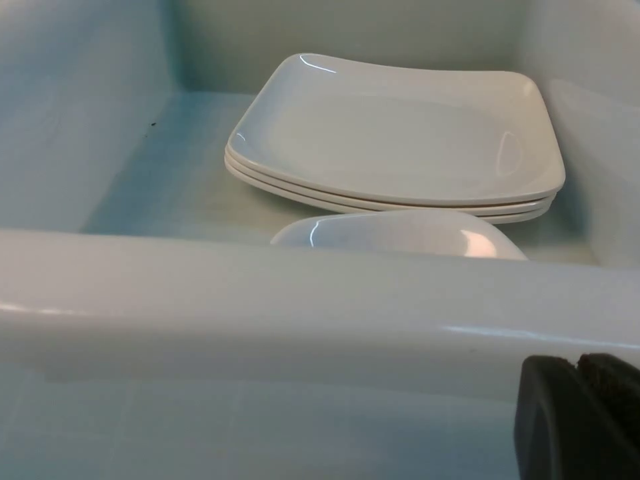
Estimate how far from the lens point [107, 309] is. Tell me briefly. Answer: The estimated depth of point [107, 309] from the camera is 124 millimeters.
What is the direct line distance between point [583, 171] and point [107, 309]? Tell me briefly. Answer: Measured in 3D, the distance from point [583, 171] to point [107, 309] is 372 millimeters.
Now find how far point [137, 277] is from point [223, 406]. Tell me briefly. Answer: The estimated distance from point [137, 277] to point [223, 406] is 35 millimeters.
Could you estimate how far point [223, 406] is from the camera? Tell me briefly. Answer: From where the picture was taken, point [223, 406] is about 137 millimeters away.
